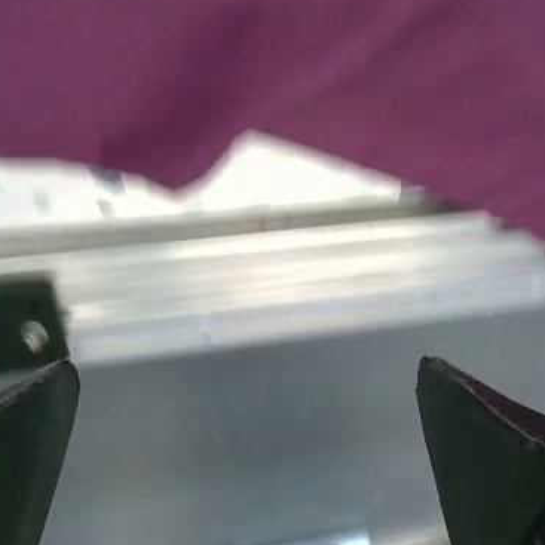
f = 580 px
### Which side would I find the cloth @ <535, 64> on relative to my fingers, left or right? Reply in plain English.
With the gripper as reference, the cloth @ <535, 64> sits to the right.

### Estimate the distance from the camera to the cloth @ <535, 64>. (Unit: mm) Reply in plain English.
The photo places the cloth @ <535, 64> at a depth of 292 mm.

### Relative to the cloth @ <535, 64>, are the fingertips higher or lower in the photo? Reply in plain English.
In the photo, the fingertips appear lower than the cloth @ <535, 64>.

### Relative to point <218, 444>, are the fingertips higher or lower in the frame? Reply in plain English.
In the frame, the fingertips appear higher than point <218, 444>.

